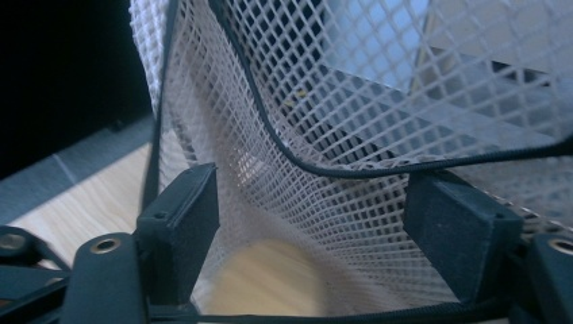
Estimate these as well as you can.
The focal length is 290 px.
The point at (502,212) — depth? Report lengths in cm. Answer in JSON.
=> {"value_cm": 6.8}
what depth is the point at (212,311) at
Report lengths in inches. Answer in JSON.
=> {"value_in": 12.1}
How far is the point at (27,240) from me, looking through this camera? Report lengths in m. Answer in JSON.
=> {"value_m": 0.103}
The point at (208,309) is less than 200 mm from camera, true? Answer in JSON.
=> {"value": false}
